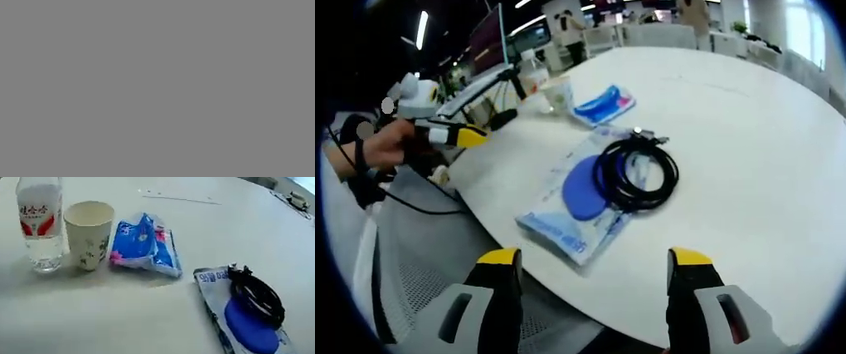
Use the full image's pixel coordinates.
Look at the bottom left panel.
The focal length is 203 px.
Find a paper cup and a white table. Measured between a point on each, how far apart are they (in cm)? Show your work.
Paper cup: pixel (89, 234), depth ≈ 22.8 cm
White table: pixel (123, 331), depth ≈ 22.4 cm
Difference across the image ≈ 11.9 cm
Depth difference = 22.8 - 22.4 = 0.4 cm
Straight-line distance = √(difference across the image² + depth difference²) = √(11.9² + 0.4²) = 11.9 cm
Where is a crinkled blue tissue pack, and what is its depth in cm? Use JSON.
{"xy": [138, 243], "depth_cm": 33.7}
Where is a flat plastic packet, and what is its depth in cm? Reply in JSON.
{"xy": [249, 331], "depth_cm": 24.5}
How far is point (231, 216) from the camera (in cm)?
56.8
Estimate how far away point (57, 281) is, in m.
0.25
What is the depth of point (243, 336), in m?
0.24
